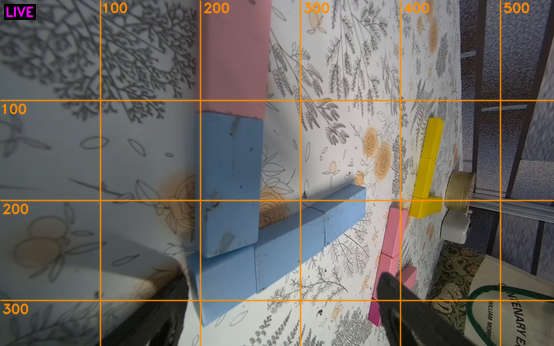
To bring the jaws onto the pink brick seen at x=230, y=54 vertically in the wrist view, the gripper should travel 92 millimetres up.
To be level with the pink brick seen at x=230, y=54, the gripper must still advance 29 millimetres.
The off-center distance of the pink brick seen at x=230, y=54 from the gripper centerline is 20 millimetres to the left.
